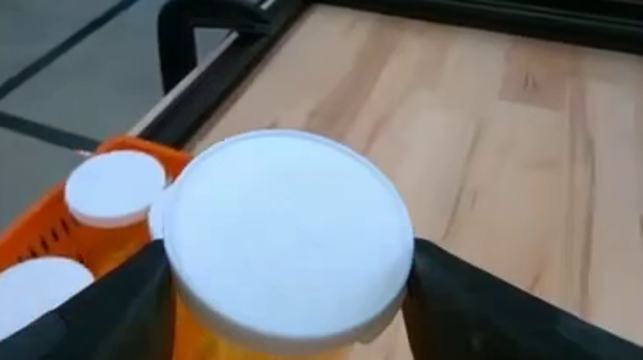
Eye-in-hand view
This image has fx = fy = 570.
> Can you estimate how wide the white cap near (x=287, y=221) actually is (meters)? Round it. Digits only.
0.04
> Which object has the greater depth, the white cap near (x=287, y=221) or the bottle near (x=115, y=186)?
bottle
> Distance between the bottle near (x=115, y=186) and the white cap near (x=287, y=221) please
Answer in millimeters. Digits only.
165
